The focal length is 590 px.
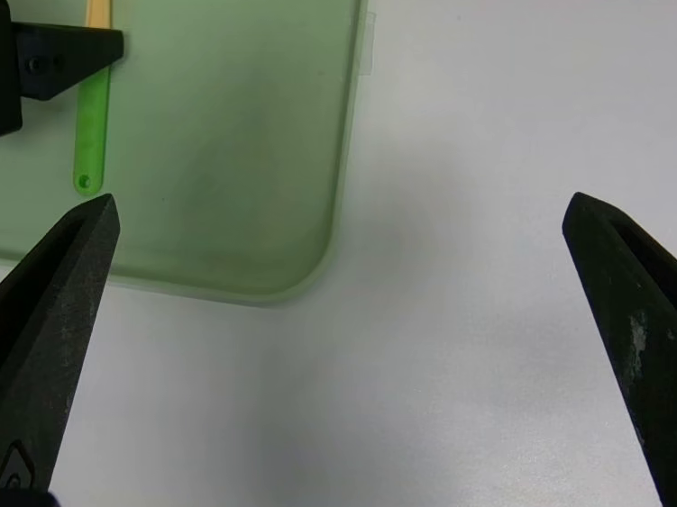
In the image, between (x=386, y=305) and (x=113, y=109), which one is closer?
(x=386, y=305)

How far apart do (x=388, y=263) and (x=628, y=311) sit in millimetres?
169

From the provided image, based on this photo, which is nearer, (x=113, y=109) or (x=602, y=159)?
(x=602, y=159)

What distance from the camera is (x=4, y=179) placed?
0.938 feet

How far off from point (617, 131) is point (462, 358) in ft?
0.387

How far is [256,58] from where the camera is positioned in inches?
10.93

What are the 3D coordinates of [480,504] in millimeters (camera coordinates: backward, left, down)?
(-250, -58, 104)

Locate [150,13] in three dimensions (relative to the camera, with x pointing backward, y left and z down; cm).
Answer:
(-28.5, 9.5, -12.2)

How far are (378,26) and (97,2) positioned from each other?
14.3 centimetres

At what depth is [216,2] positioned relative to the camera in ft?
0.927

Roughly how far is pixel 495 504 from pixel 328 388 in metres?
0.082

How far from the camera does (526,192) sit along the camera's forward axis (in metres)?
0.260

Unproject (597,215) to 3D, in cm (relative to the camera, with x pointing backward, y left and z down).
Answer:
(-10.8, -4.6, -0.7)

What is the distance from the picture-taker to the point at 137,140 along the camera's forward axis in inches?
11.02

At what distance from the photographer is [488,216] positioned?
0.856 feet

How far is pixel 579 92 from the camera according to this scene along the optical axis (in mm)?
262

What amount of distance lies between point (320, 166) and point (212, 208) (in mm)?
55

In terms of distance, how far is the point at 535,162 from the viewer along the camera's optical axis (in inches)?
10.27

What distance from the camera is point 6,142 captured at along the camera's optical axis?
0.288 m

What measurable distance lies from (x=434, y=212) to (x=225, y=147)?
10.2 centimetres

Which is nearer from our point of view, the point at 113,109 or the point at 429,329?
the point at 429,329
